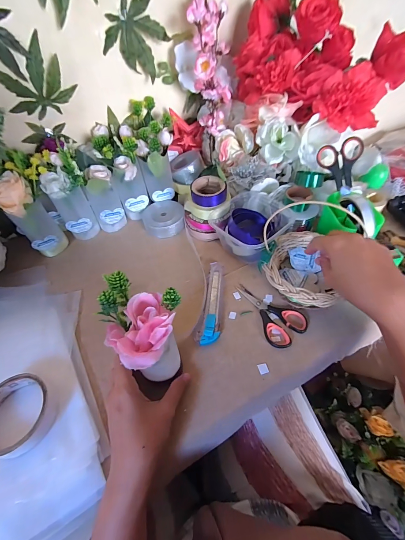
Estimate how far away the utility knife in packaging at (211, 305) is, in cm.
41.4
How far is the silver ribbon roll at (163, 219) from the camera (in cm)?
52.9
